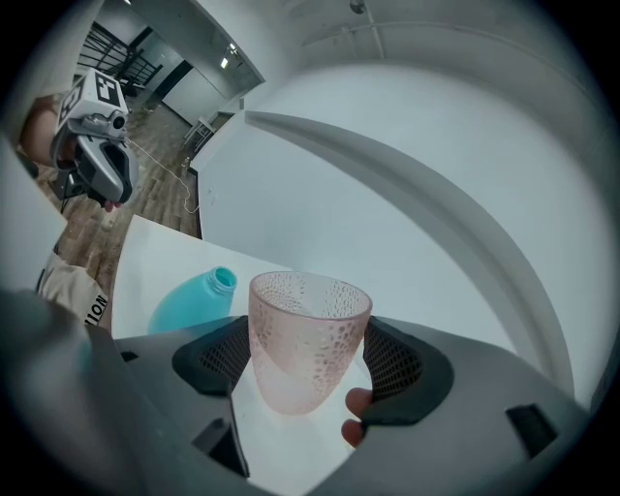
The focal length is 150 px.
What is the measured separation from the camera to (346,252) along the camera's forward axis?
656mm

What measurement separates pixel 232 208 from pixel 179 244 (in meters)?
1.089

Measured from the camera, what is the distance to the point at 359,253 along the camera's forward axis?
24.66 inches

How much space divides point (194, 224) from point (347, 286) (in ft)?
6.350

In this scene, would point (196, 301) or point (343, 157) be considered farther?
point (343, 157)

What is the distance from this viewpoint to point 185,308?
0.102m

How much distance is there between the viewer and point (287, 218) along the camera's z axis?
2.883 feet

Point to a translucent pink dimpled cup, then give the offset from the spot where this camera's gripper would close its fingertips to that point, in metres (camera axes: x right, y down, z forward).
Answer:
[308, 340], offset (0.008, -0.013, -0.051)

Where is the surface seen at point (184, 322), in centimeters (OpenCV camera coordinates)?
(-11.0, 6.9, 9.9)

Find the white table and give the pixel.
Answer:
(146, 253)

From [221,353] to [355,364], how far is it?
0.606 m

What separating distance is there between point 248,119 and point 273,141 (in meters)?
1.641

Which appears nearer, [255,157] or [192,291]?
[192,291]

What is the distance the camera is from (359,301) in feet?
0.307

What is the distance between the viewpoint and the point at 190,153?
2.532 metres

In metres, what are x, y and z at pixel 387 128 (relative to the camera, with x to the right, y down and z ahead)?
(0.409, -0.601, 0.571)

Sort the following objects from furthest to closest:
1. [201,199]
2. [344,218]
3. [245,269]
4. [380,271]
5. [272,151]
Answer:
[201,199] → [272,151] → [344,218] → [380,271] → [245,269]

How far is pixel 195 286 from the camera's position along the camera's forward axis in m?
0.109

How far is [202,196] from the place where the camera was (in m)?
1.689
